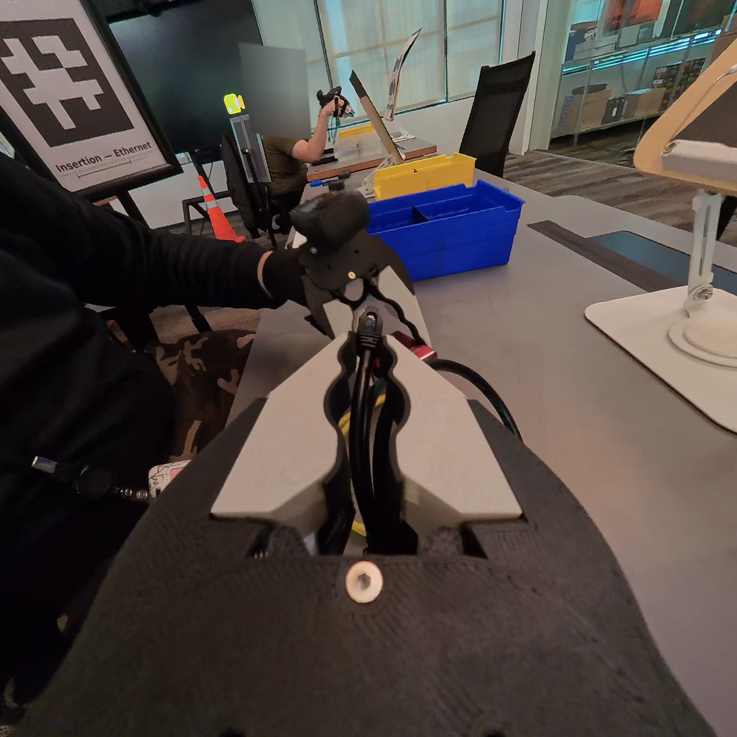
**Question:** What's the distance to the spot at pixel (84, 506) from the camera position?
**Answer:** Around 25.9 centimetres.

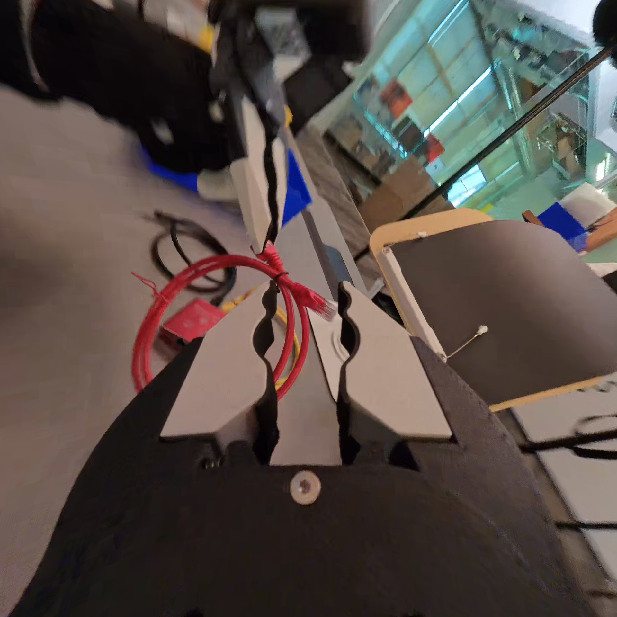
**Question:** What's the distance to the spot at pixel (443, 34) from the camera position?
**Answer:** Around 417.8 centimetres.

